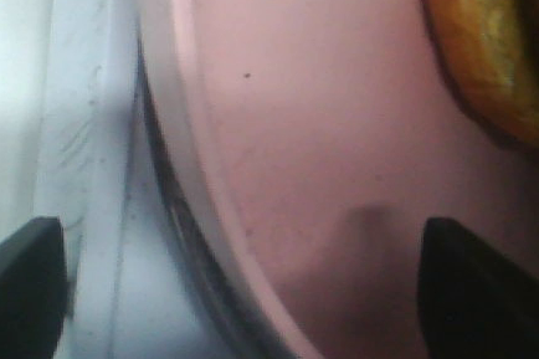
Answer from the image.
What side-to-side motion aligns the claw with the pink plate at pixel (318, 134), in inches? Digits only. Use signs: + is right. +0.7
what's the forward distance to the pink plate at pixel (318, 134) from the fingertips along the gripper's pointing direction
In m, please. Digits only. 0.034
